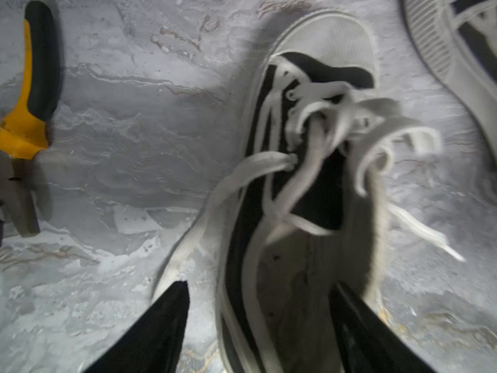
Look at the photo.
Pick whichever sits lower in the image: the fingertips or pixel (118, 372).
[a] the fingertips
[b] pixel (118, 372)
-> [b]
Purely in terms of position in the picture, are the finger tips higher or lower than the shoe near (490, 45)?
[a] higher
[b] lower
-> [b]
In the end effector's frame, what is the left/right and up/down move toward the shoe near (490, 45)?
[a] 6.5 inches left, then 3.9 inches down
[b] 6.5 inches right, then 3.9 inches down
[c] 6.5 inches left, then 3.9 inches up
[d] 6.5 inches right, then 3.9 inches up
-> [d]
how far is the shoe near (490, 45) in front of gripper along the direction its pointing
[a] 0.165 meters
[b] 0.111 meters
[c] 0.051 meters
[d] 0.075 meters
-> [b]
